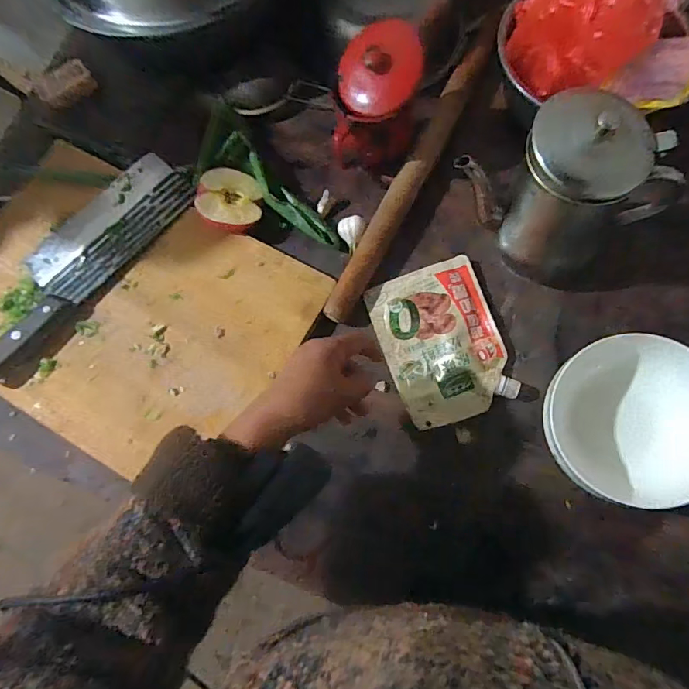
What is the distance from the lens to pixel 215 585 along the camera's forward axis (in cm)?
28.6

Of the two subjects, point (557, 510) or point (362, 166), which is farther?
point (362, 166)

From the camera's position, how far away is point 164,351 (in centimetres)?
51.3

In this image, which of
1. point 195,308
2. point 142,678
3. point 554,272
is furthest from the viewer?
point 195,308

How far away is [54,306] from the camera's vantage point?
53.0cm

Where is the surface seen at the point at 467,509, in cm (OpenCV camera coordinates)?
(13.0, 17.2, 43.6)

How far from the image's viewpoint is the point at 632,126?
14.12 inches

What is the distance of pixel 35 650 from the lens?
0.744 feet

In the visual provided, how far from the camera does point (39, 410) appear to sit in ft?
1.700

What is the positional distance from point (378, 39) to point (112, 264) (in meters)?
0.383

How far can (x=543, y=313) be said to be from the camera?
1.593ft

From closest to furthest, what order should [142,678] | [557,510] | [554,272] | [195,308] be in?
[142,678], [557,510], [554,272], [195,308]

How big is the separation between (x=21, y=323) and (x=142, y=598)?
0.402 metres

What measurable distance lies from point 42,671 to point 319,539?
0.265 meters

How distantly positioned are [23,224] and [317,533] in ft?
1.688

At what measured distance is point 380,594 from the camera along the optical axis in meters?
0.416

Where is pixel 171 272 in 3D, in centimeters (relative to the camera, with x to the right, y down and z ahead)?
(-19.7, -8.1, 54.0)

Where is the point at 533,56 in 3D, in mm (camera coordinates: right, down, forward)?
(202, -300, 477)

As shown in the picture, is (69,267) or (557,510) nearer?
(557,510)

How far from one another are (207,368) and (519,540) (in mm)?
381

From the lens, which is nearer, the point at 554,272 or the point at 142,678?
the point at 142,678

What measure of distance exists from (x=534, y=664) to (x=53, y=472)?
1.762 feet

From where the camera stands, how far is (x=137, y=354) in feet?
1.689
